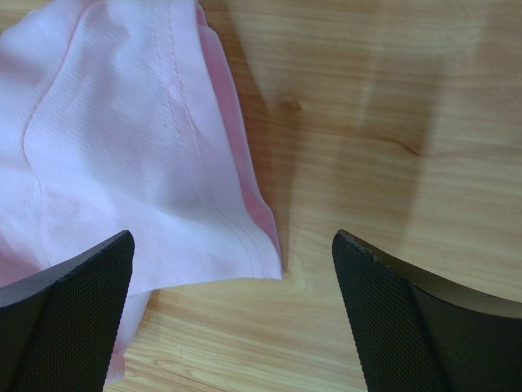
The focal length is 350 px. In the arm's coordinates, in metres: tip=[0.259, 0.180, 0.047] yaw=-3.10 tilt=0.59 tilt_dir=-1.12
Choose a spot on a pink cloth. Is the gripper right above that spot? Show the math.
Pink cloth: pixel (57, 164)
Going straight down, the gripper lands at: (245, 219)
Offset right in the image ≈ -0.080 m
Offset up in the image ≈ 0.028 m
Image right, in the arm's axes = (cos(yaw), sin(yaw)) = (cos(-3.10), sin(-3.10)) = (-0.999, -0.042)
Image up, in the arm's axes = (-sin(yaw), cos(yaw)) = (0.042, -0.999)
Move = offset right × image right + offset up × image up = -0.080 × (-0.999, -0.042) + 0.028 × (0.042, -0.999) = (0.081, -0.025) m
Target = tip + move = (0.259, 0.180) + (0.081, -0.025) = (0.340, 0.155) m
Distance to move = √(0.081² + (-0.025)²) = 0.085 m
Lined up (within 0.02 m)? 0.085 ≥ 0.02, so no
